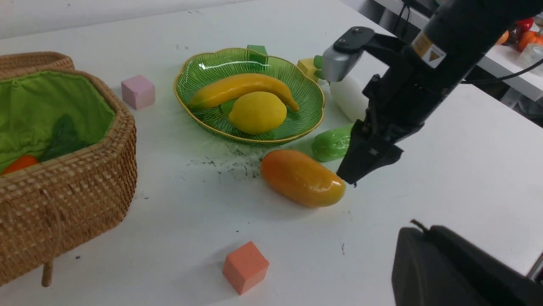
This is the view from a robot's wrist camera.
A gripper closing on the mango needs an opening of about 6 cm.
The estimate for the length of the mango is 12 cm.
The estimated distance from the banana at (237, 86) to the gourd at (333, 142) is 18 cm.
Between the plate and the mango, the lens is nearest to the mango.
